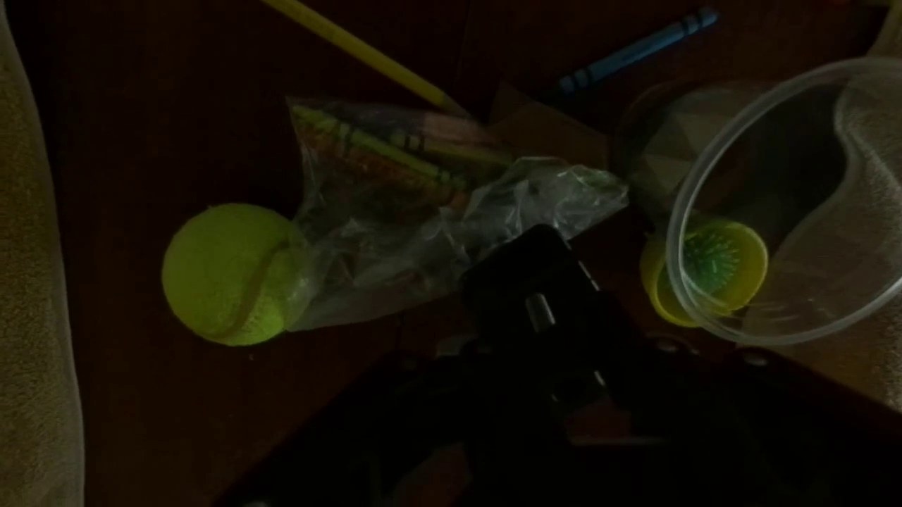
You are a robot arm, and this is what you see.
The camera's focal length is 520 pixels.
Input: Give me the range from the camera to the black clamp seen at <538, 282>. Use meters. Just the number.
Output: 0.188
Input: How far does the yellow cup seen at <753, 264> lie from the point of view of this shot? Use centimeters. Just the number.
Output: 25.8
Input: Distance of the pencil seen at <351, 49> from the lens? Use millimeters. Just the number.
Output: 227
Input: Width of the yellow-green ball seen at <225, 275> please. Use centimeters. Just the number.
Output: 5.7
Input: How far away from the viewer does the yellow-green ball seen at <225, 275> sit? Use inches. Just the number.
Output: 8.2
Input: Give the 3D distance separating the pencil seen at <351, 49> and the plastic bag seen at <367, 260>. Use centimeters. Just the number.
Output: 9.4
